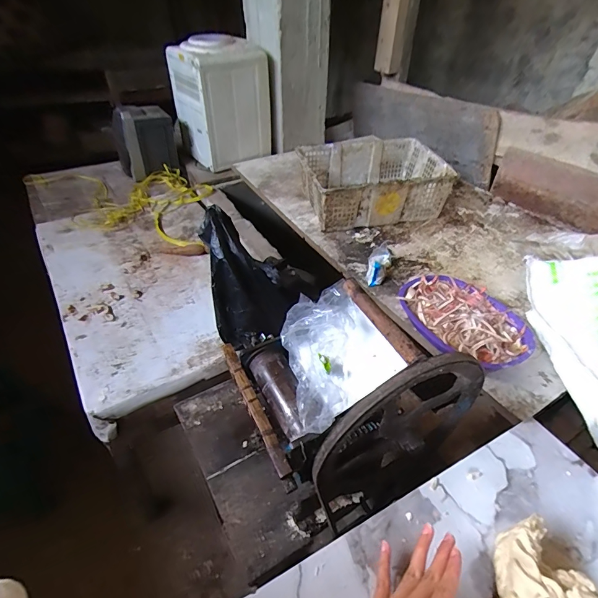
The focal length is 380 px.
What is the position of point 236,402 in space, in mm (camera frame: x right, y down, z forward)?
(-130, 216, 789)

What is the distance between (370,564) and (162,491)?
1.036m

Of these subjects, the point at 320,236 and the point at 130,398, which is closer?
the point at 130,398

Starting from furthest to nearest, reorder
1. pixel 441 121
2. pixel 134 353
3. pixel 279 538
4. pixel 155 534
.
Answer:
pixel 441 121 > pixel 155 534 > pixel 134 353 > pixel 279 538

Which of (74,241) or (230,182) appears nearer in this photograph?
(74,241)

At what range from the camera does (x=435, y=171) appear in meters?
1.304

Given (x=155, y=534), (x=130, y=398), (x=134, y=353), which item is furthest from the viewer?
(x=155, y=534)

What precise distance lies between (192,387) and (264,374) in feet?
1.290

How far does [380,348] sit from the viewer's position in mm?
574

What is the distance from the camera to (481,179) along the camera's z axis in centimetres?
152.0

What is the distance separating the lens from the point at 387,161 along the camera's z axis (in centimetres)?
146.3

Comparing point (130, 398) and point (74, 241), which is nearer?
point (130, 398)

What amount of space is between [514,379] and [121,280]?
105.8 centimetres

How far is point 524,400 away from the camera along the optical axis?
2.543ft

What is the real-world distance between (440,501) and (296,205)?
1.128 metres

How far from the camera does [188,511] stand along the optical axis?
1.200 metres

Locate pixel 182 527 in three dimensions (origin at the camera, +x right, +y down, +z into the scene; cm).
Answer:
(-35.9, 70.8, 117.3)

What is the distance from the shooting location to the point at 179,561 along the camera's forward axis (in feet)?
3.622

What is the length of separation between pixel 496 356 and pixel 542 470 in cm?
36.5

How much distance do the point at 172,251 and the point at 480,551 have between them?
3.618ft

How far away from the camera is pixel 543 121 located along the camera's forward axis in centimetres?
125.2

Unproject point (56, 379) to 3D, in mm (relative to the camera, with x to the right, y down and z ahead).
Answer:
(-757, 250, 1181)

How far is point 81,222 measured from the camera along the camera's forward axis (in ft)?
4.360
